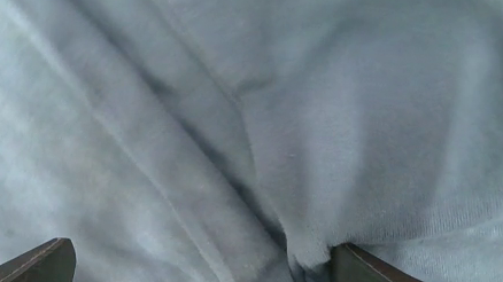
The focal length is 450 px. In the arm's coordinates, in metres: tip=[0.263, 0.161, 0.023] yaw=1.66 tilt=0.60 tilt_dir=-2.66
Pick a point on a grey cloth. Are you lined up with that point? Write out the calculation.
Grey cloth: pixel (213, 103)
Spot straight below the gripper: (197, 254)
Offset right in the picture ≈ 0.002 m
Offset up in the picture ≈ 0.049 m
Picture right, in the arm's axes = (cos(yaw), sin(yaw)) = (cos(1.66), sin(1.66)) = (-0.089, 0.996)
Picture up, in the arm's axes = (-sin(yaw), cos(yaw)) = (-0.996, -0.089)
Move = offset right * picture right + offset up * picture up = 0.002 * (-0.089, 0.996) + 0.049 * (-0.996, -0.089) = (-0.049, -0.002) m
Goal = tip + move = (0.263, 0.161) + (-0.049, -0.002) = (0.214, 0.159) m
Distance to move = sqrt((-0.049)^2 + (-0.002)^2) = 0.049 m
Lined up (within 0.02 m)? 0.049 >= 0.02, so no
